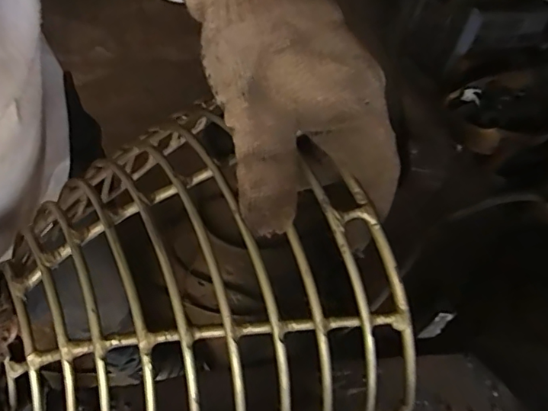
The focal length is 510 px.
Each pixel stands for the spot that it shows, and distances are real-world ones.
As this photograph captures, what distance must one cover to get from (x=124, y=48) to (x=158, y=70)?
4.86 inches

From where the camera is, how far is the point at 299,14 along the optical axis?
0.231 metres

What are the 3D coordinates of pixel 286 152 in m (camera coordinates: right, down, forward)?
(0.005, -0.025, 0.237)

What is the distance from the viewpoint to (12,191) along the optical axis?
296 millimetres

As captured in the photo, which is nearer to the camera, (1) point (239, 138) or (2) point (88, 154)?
(1) point (239, 138)

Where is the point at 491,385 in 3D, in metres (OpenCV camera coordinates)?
(0.134, 0.112, 0.330)

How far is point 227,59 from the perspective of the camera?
0.766ft

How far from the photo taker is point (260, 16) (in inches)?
9.04

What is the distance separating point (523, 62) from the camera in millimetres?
1535

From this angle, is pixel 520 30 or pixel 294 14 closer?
pixel 294 14

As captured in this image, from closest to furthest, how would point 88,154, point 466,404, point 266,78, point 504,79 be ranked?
1. point 266,78
2. point 466,404
3. point 88,154
4. point 504,79

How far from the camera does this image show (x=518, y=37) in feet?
5.202

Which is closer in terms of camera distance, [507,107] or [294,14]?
[294,14]

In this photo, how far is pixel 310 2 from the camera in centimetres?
23.5

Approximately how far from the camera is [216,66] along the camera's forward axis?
0.238 m

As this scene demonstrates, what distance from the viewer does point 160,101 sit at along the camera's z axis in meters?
1.541

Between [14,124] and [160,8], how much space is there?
5.394 ft

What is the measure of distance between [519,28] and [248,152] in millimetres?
1633

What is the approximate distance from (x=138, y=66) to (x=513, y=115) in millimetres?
1107

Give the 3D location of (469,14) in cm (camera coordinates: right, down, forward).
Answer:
(53.0, -52.3, 142.3)

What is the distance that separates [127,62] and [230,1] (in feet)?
4.607

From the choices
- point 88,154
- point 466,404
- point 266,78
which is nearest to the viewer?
point 266,78

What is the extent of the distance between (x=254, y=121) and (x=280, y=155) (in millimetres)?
20
